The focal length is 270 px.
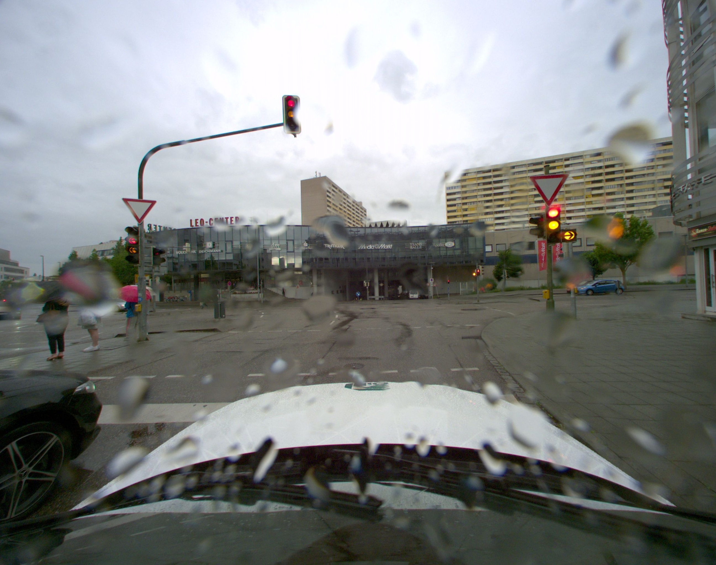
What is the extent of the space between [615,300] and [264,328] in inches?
856

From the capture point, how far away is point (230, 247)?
1533 inches

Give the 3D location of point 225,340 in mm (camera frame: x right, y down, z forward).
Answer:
(-4067, 1742, 7921)

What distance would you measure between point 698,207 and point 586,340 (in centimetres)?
646

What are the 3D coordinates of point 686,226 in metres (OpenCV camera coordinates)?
(11.15, -1.86, 9.23)

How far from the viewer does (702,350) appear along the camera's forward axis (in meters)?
5.07

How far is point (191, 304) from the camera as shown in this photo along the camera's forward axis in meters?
37.9

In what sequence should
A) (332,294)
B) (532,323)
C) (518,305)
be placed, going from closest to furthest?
(532,323) < (518,305) < (332,294)

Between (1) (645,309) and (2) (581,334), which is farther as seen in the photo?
(1) (645,309)

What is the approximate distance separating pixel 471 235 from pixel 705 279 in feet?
126

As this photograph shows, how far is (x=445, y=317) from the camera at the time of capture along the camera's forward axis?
12.0 m

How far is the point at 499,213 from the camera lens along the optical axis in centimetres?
670

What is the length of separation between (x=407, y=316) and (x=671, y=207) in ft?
35.5

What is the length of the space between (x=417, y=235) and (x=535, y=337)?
42106mm

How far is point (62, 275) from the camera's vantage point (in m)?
68.1

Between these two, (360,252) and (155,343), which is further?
(360,252)

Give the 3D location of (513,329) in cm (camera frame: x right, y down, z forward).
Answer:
(461, 147, 819)

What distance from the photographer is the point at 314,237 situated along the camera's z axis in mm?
44602

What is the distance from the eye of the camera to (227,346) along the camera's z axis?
7.10 m

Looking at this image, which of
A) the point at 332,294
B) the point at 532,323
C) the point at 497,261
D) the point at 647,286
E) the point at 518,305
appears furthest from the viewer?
the point at 332,294

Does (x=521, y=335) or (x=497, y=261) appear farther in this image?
(x=497, y=261)

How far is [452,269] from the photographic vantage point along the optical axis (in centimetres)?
5396

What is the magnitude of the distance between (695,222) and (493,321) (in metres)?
7.10
